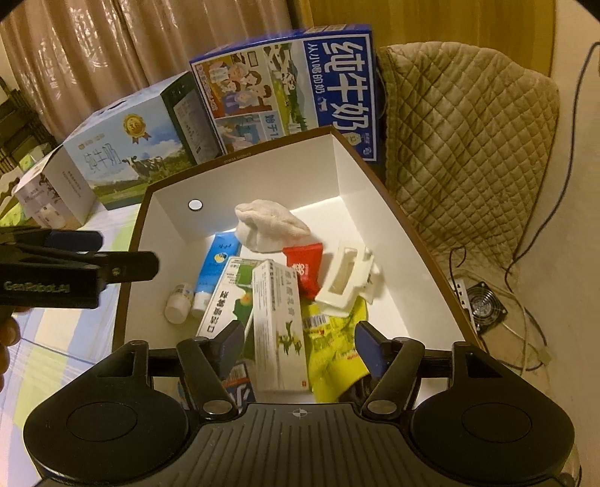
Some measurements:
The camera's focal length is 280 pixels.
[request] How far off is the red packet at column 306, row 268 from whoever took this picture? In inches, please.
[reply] Roughly 12 inches.
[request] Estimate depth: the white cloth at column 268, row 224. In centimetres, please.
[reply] About 30 centimetres.
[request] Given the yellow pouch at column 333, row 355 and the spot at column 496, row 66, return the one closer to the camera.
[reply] The yellow pouch at column 333, row 355 sits closer.
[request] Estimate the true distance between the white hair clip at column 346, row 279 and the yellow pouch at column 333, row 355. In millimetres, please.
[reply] roughly 81 millimetres
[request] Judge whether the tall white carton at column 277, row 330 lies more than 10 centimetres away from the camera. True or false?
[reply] true
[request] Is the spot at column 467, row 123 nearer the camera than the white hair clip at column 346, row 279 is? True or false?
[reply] false
